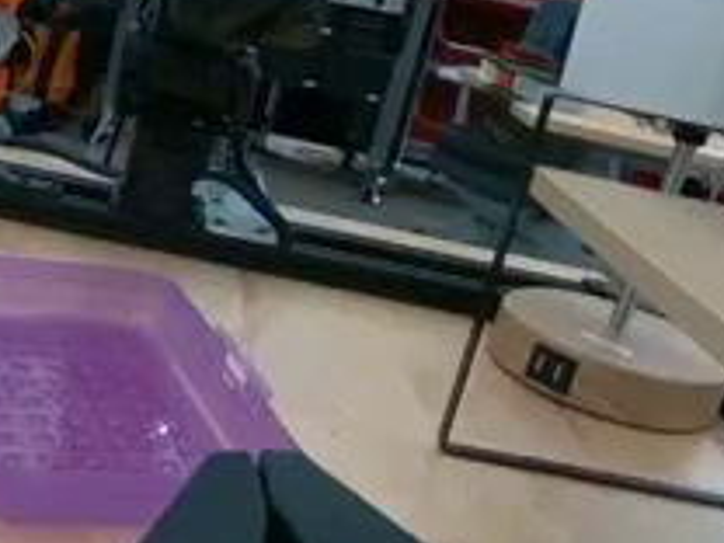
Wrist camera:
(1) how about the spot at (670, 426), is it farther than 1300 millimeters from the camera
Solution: No
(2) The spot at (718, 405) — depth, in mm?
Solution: Approximately 694 millimeters
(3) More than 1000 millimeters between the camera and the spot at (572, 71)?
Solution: No
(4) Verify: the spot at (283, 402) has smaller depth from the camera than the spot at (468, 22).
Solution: Yes
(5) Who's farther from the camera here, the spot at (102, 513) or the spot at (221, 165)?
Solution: The spot at (221, 165)
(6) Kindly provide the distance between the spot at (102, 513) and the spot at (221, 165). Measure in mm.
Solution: Approximately 399 millimeters
